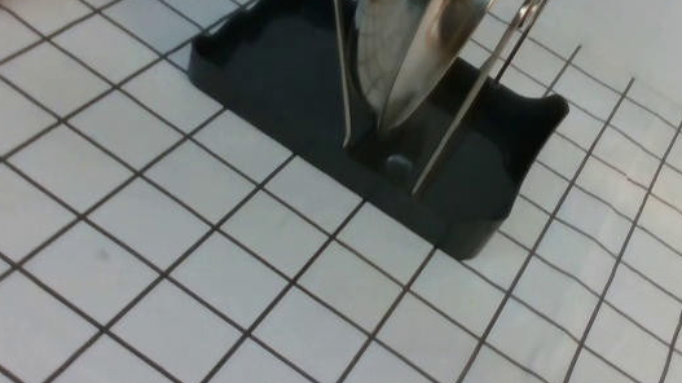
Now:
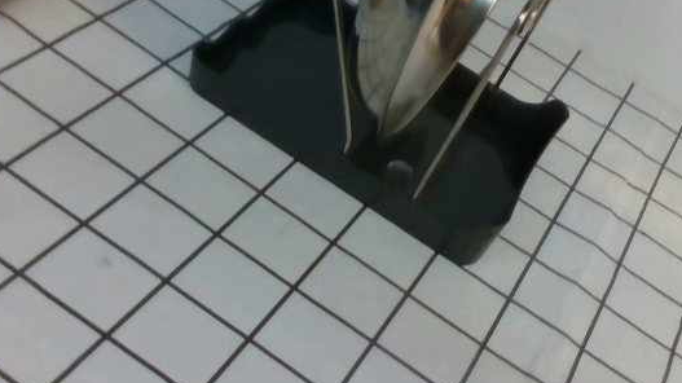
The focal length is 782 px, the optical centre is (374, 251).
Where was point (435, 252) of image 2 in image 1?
[434, 247]
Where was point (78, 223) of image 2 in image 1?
[76, 216]
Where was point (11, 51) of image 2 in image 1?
[9, 43]
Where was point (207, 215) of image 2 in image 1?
[206, 209]
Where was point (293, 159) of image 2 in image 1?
[292, 153]
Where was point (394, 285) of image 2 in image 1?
[392, 279]
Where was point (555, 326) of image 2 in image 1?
[554, 322]
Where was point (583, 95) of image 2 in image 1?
[583, 90]
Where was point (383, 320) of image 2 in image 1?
[382, 315]
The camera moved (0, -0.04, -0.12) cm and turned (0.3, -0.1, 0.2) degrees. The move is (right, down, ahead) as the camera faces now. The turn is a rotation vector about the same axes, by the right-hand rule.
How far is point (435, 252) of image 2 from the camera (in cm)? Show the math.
Same point in image 1: (434, 247)
Lens distortion: small
Corrected for the turn = (434, 247) rotated by (-0.3, 0.1, -0.2) degrees = (435, 251)
Shift in y = 251 - 252 = -1 px, too small to triangulate
Estimated depth ≈ 44.2 cm
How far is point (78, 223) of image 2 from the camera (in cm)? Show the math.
Same point in image 1: (76, 216)
Lens distortion: small
Corrected for the turn = (76, 216) rotated by (-0.3, 0.1, -0.2) degrees = (78, 221)
Shift in y = 221 - 223 = -2 px, too small to triangulate
Estimated depth ≈ 37.7 cm
